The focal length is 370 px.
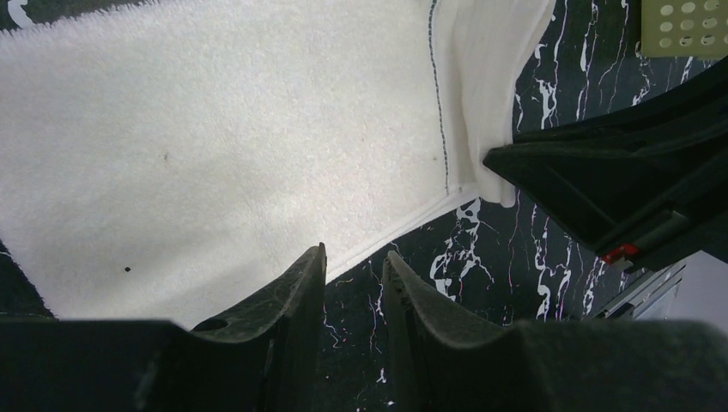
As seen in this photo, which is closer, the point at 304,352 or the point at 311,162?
the point at 304,352

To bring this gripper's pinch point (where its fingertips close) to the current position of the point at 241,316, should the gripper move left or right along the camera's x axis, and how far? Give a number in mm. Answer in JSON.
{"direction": "left", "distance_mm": 23}

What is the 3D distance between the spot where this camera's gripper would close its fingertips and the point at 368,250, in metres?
0.086

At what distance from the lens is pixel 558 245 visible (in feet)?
1.293

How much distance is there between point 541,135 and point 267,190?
0.516 feet

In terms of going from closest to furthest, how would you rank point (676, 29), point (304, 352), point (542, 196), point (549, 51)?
point (304, 352) < point (542, 196) < point (549, 51) < point (676, 29)

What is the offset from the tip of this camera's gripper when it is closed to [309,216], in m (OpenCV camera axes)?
(-0.024, -0.015, 0.056)

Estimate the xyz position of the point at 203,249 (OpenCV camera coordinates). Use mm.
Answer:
(-75, 19, 179)

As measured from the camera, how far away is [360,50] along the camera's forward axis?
0.195 meters

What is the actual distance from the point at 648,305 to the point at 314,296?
2.423 ft

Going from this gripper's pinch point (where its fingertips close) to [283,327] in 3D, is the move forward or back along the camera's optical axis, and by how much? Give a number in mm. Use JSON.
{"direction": "back", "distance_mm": 77}

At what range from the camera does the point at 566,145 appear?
0.196 metres

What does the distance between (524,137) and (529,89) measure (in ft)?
0.329

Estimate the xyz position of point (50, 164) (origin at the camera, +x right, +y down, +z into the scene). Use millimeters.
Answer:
(-117, -17, 139)

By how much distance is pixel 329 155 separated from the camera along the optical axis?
20.1 cm

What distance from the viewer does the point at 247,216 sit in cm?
18.7

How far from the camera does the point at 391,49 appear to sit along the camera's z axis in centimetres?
20.5

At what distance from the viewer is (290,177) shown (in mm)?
192

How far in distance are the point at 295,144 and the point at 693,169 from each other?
0.179 meters

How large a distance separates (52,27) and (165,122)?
0.047 m

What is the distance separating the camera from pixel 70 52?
0.443 ft

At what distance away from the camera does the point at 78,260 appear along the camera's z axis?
5.98 inches

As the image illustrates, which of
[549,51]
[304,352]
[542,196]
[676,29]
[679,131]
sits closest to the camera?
[304,352]

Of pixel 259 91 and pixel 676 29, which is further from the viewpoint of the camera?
pixel 676 29

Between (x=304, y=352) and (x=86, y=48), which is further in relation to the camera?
(x=86, y=48)

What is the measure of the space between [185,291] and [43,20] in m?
0.122

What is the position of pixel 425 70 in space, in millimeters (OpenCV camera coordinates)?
(41, -84, 223)
